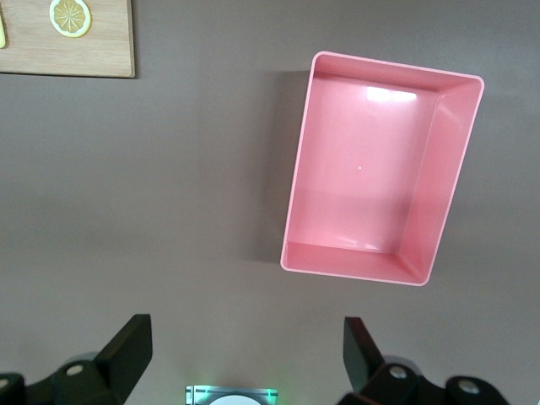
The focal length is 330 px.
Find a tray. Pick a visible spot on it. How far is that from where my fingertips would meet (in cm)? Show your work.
Where the fingertips would meet: at (250, 322), depth ≈ 16.4 cm
Tray: at (386, 126), depth ≈ 55.4 cm
Ahead = object depth - fingertip depth = 55.4 - 16.4 = 39.0 cm
Right of the fingertips ≈ 20.6 cm
Down from the fingertips ≈ -19.2 cm
Total distance = sqrt(ahead^2 + right^2 + down^2) = sqrt(39.0^2 + 20.6^2 + (-19.2)^2) = 48.1 cm
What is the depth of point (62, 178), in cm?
56.8
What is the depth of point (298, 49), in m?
0.521
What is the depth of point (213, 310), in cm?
64.2
